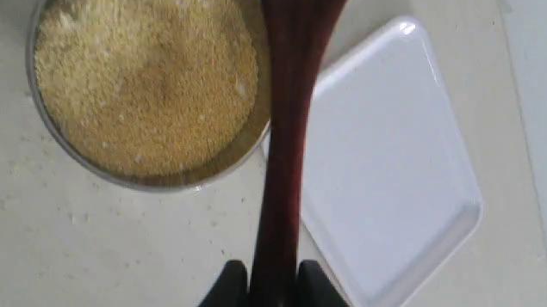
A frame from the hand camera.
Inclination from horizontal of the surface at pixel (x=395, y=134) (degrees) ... 1
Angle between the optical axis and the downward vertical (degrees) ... 31
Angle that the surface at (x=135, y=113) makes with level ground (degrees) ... 24
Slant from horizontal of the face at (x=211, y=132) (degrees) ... 10
